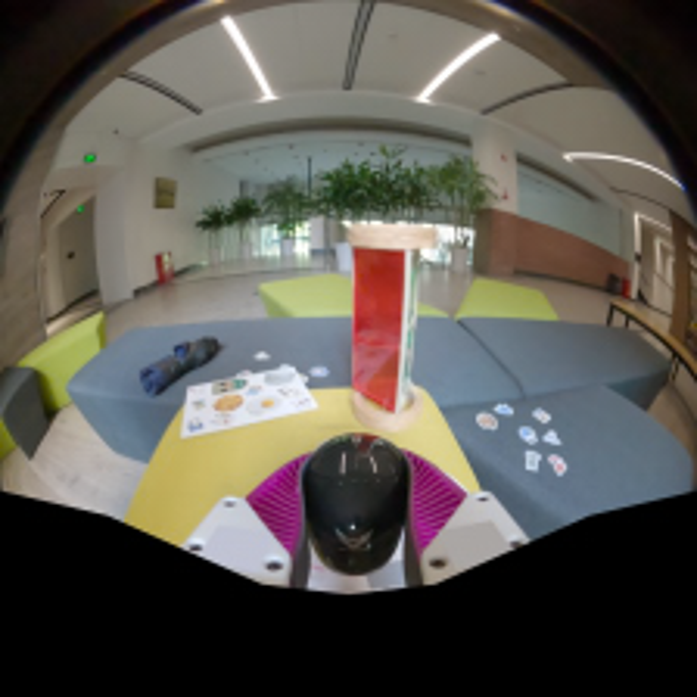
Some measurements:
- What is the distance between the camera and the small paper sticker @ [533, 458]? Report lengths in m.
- 0.322 m
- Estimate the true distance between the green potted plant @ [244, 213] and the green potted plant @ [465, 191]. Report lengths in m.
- 4.669 m
